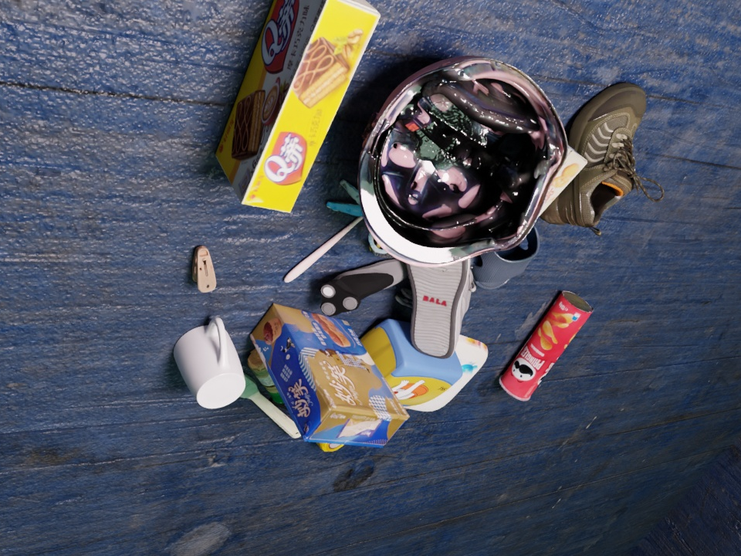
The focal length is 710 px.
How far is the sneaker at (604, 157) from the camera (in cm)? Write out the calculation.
Edge pixels: (598, 93), (597, 233)
True size parallel to the image plane ≈ 20.2 cm
Size in pixels = √((598 - 597)² + (233 - 93)²) = 140 px
Distance from the camera = focal length · true size / size in pixels = 710 · 20.2 / 140 = 102.4 cm
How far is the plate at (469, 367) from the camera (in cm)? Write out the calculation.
Edge pixels: (480, 341), (424, 411)
True size parallel to the image plane ≈ 16.8 cm
Size in pixels = √((480 - 424)² + (411 - 341)²) = 90 px
Distance from the camera = focal length · true size / size in pixels = 710 · 16.8 / 90 = 132.5 cm
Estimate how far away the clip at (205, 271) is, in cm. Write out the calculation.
Edge pixels: (198, 245), (206, 292)
True size parallel to the image plane ≈ 6.0 cm
Size in pixels = √((206 - 198)² + (292 - 245)²) = 48 px
Distance from the camera = focal length · true size / size in pixels = 710 · 6.0 / 48 = 88.8 cm
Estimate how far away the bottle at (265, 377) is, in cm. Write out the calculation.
Edge pixels: (249, 354), (281, 404)
True size parallel to the image plane ≈ 9.1 cm
Size in pixels = √((281 - 249)² + (404 - 354)²) = 59 px
Distance from the camera = focal length · true size / size in pixels = 710 · 9.1 / 59 = 109.5 cm
